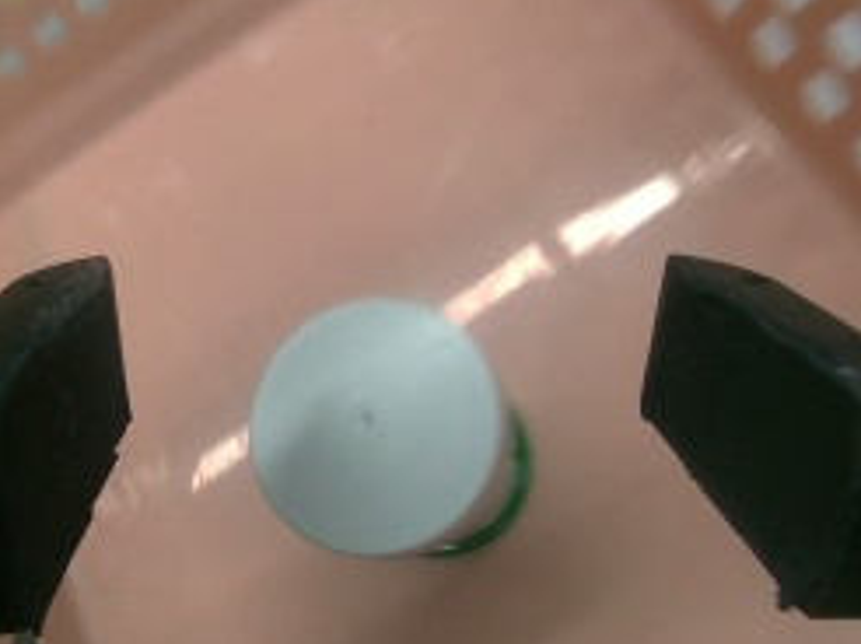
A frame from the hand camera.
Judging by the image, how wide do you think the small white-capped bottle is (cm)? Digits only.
4.1
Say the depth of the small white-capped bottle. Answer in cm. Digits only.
11.4
